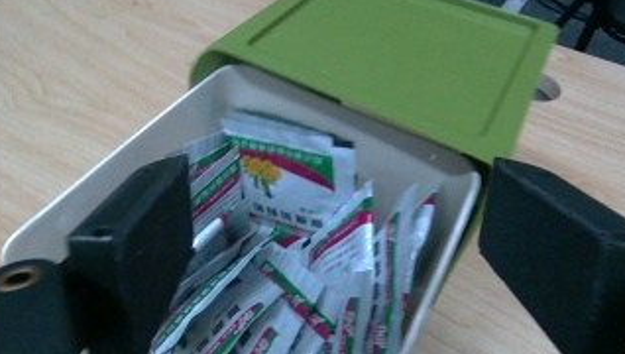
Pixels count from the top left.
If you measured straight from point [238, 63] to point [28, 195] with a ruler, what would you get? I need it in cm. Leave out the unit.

19.8

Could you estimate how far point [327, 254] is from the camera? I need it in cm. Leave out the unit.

20.1

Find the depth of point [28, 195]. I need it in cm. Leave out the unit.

29.2

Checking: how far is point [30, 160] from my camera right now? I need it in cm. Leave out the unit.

31.2

